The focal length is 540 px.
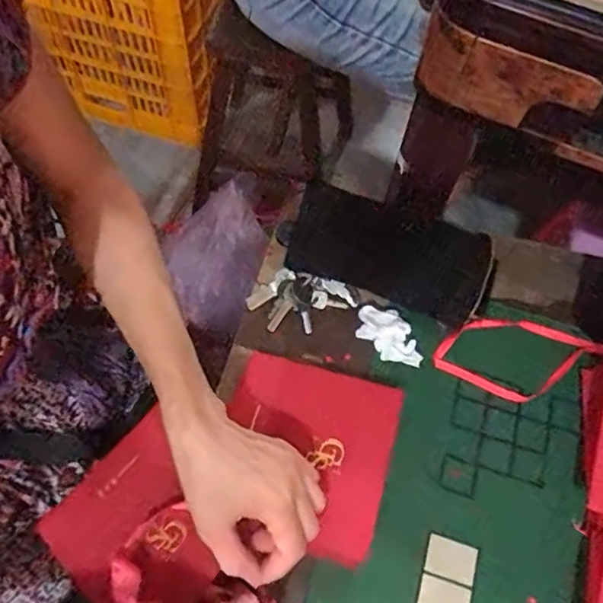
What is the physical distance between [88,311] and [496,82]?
1.272 feet

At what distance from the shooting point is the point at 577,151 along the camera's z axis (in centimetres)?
44.5

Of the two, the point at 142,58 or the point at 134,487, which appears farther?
the point at 142,58

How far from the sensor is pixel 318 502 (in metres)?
0.406

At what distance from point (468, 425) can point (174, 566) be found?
273mm

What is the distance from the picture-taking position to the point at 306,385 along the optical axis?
0.477 metres

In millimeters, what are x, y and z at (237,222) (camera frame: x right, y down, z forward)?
(-108, -134, 923)

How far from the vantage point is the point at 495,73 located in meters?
0.418

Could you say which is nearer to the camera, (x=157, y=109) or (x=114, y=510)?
(x=114, y=510)

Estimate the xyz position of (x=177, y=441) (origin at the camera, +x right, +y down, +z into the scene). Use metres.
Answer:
(-0.089, 0.100, 0.389)

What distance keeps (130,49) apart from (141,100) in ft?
0.384

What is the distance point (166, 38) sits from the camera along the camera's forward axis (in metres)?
1.020

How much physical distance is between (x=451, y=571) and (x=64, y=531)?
0.309 m

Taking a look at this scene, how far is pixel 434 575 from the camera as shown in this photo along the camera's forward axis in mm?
431

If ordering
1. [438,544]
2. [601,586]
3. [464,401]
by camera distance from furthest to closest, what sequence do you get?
[464,401] > [438,544] > [601,586]

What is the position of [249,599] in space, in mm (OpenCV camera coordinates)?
(-36, 208, 380)

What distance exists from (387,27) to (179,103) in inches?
22.96

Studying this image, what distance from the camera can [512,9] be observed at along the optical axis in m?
0.377

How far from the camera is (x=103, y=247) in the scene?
41.7 cm

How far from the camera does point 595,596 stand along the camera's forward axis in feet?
1.281

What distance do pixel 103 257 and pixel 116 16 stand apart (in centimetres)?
80.0

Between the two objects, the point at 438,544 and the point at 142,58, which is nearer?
the point at 438,544

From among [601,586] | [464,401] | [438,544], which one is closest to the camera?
[601,586]
